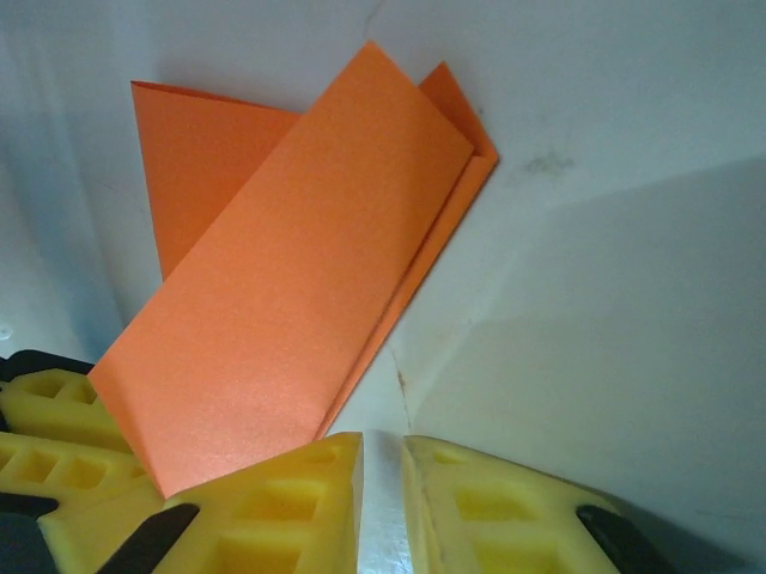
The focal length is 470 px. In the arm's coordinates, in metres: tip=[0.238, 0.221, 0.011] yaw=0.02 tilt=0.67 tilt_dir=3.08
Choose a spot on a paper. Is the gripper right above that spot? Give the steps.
Paper: at (287, 287)
Where the gripper would land: (390, 452)
Gap right in the image: about -0.014 m
Gap up in the image: about 0.035 m
Image right, in the arm's axes = (cos(yaw), sin(yaw)) = (cos(0.02), sin(0.02)) = (1.000, 0.020)
Image up, in the arm's axes = (-sin(yaw), cos(yaw)) = (-0.020, 1.000)
Move = gap right * image right + gap up * image up = -0.014 * (1.000, 0.020) + 0.035 * (-0.020, 1.000) = (-0.015, 0.035) m
Goal = tip + move = (0.238, 0.221) + (-0.015, 0.035) = (0.223, 0.256) m
Length of the move = sqrt((-0.015)^2 + 0.035^2) = 0.038 m
Lined up (within 0.02 m)? 0.038 >= 0.02, so no
